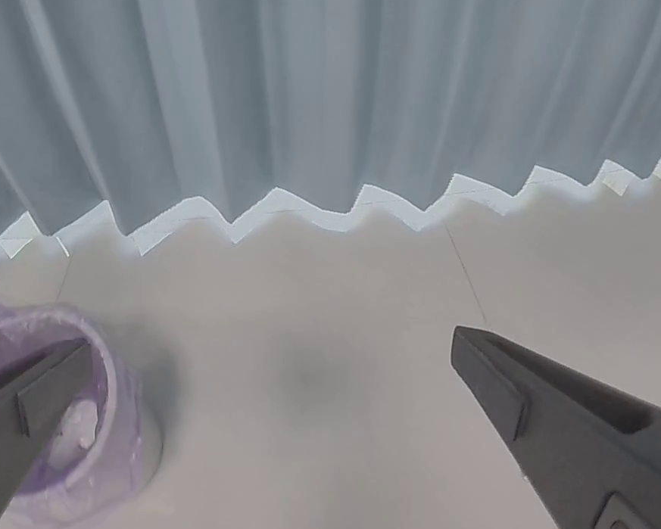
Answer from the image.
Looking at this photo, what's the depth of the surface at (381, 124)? roughly 63.2cm
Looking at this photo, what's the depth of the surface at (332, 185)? roughly 74.3cm
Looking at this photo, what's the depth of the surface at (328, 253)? roughly 75.1cm
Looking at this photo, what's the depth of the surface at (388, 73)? roughly 54.2cm
